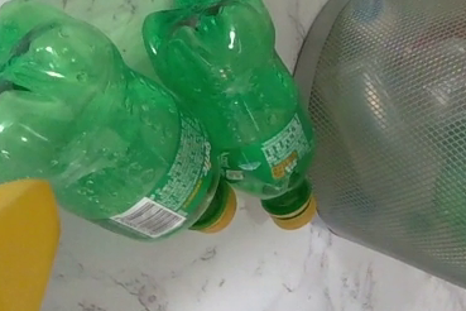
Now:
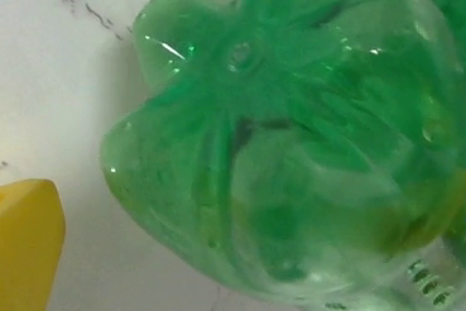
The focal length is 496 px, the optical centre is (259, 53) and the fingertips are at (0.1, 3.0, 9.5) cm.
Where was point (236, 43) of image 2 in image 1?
out of view
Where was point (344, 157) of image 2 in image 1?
[41, 97]
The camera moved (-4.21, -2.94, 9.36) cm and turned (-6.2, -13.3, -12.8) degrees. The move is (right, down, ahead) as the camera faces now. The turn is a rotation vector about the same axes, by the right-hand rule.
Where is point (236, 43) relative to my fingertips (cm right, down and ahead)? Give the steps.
Same point in image 1: out of view, so can't triangulate
Depth: about 9.2 cm
Right of the camera = (x - centre x) * depth / focal length = (236 - 259) * 9.2 / 496 = -0.4 cm
Down from the camera = (y - centre y) * depth / focal length = (43 - 53) * 9.2 / 496 = -0.2 cm
Offset = (right, down, depth) - fingertips = (-0.4, -0.2, 9.2) - (0.1, 3.0, 9.5) = (-0.5, -3.2, -0.3) cm
Between the fingers? no
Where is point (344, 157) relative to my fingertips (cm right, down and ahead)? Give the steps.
Same point in image 1: (41, 97)
Lens distortion: small
Without the rotation = (41, 97) rotated by (6.2, 13.3, 12.8) degrees = (169, 9)
Shift in x = 169 - 344 = -175 px
Pixels from centre = 169 - 259 = -90 px
Depth = (focal length * move right - pixels from centre * move ahead) / shift = (496 * (-4.21) - (-90) * 9.36) / (-175) = (-2088.16 - (-842.4)) / (-175) = -1245.76 / (-175) = 7.1 cm
Right of the camera = (x - centre x) * depth / focal length = (344 - 259) * 7.1 / 496 = 1.2 cm
Down from the camera = (y - centre y) * depth / focal length = (157 - 53) * 7.1 / 496 = 1.5 cm
Offset = (right, down, depth) - fingertips = (1.2, 1.5, 7.1) - (0.1, 3.0, 9.5) = (1.1, -1.5, -2.4) cm
Between the fingers? no
